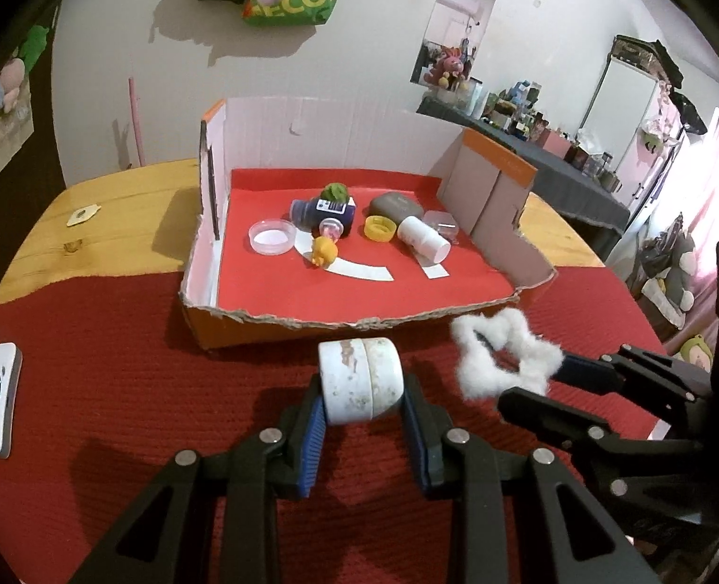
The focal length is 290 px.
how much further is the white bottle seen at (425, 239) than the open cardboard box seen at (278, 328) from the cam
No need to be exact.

About 0.10m

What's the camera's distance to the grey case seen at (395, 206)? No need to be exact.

About 0.29m

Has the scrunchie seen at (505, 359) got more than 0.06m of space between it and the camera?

Yes

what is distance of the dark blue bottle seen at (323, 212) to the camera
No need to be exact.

About 0.25m

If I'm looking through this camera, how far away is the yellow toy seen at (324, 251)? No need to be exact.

About 0.22m

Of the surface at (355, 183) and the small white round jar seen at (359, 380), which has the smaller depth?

The small white round jar seen at (359, 380)

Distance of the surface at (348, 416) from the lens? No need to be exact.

About 0.10m

